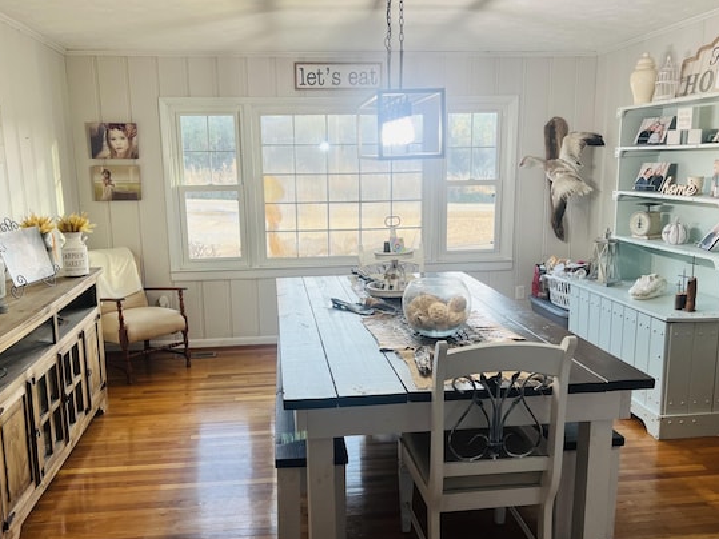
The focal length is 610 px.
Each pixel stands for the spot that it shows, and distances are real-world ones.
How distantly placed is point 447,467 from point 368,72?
380cm

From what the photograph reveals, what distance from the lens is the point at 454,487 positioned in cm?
203

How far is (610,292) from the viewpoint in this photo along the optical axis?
4016mm

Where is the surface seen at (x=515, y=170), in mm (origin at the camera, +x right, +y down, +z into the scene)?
(1358, -864, 5354)

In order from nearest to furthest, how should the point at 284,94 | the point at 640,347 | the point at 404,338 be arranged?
the point at 404,338
the point at 640,347
the point at 284,94

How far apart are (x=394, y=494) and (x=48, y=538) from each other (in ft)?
4.97

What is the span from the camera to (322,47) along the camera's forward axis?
15.7 ft

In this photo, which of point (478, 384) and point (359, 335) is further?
point (359, 335)

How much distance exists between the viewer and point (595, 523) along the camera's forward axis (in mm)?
2299

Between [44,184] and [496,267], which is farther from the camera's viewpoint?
[496,267]

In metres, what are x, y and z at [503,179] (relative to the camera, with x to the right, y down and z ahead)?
(1.27, -0.79, 5.43)

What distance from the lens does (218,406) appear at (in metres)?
3.94

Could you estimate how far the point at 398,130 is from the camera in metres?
2.79

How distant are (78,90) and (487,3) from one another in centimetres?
318

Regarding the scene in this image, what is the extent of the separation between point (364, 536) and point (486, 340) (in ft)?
3.16

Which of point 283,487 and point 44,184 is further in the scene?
point 44,184

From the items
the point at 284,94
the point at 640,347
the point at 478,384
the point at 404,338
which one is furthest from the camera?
the point at 284,94

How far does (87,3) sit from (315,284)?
6.75 ft

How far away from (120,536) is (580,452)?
1.91 metres

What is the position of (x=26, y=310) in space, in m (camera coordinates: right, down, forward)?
(-1.53, 0.19, 2.79)

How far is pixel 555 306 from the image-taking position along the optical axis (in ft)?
16.2

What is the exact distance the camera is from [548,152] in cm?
531

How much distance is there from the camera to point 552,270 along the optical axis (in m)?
5.04
